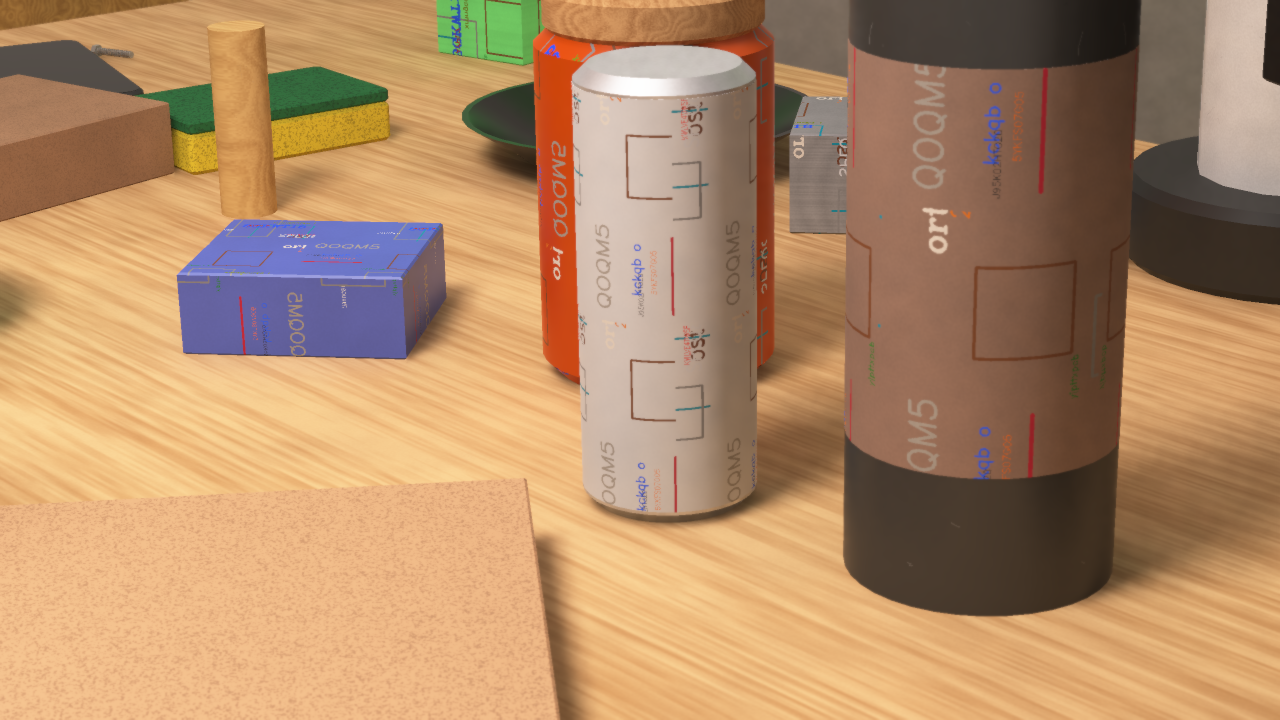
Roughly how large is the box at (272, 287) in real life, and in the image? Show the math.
Real span ≈ 10.3 cm
Edges: (178, 286), (445, 291)
Span in the image = sqrt((445 - 178)^2 + (291 - 286)^2) = 267 px
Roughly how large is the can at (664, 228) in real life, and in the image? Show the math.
Real span ≈ 13.9 cm
Edges: (663, 46), (667, 522)
Span in the image = sqrt((667 - 663)^2 + (522 - 46)^2) = 476 px
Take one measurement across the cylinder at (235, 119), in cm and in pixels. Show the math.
Real span ≈ 2.4 cm
Edges: (214, 121), (270, 117)
Span in the image = sqrt((270 - 214)^2 + (121 - 117)^2) = 56 px
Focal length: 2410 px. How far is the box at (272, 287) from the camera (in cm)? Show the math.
Distance = focal length * real span / span in the image = 2410 * 10.3 / 267 = 93.0 cm
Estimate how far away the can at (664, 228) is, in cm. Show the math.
Distance = focal length * real span / span in the image = 2410 * 13.9 / 476 = 70.4 cm
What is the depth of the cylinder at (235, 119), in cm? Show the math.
Distance = focal length * real span / span in the image = 2410 * 2.4 / 56 = 103.3 cm
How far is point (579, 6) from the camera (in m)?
0.780
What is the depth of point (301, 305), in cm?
85.6
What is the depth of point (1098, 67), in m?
0.608
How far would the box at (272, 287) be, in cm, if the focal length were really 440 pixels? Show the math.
Distance = focal length * real span / span in the image = 440 * 10.3 / 267 = 17.0 cm
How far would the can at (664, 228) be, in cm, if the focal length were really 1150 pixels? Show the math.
Distance = focal length * real span / span in the image = 1150 * 13.9 / 476 = 33.6 cm
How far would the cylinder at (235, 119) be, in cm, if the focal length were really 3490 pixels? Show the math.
Distance = focal length * real span / span in the image = 3490 * 2.4 / 56 = 149.6 cm
